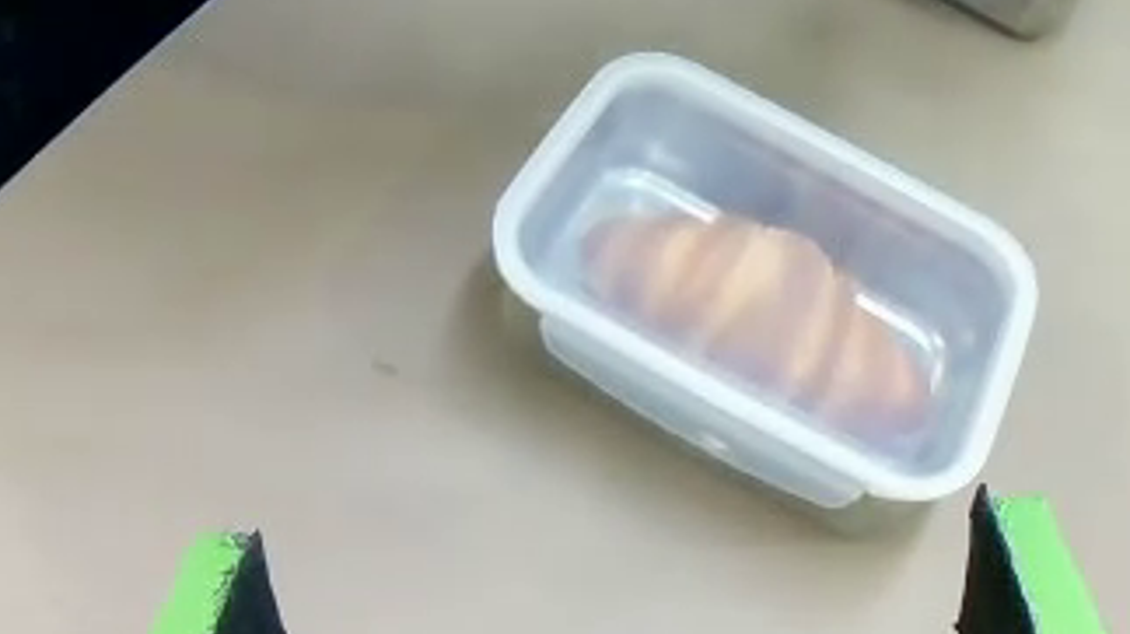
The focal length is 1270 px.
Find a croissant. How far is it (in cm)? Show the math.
Position in the image: (746, 295)
Edges: (610, 222), (929, 390)
Size in pixels = √((929 − 610)² + (390 − 222)²) = 361 px
Real size ≈ 14.0 cm
Distance from the camera = focal length × real size / size in pixels = 1270 × 14.0 / 361 = 49.3 cm
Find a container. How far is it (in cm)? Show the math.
Position in the image: (659, 138)
Edges: (525, 162), (998, 419)
Size in pixels = √((998 − 525)² + (419 − 162)²) = 538 px
Real size ≈ 19.5 cm
Distance from the camera = focal length × real size / size in pixels = 1270 × 19.5 / 538 = 46.0 cm
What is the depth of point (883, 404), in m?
0.460
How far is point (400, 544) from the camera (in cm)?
41.7
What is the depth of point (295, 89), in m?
0.528
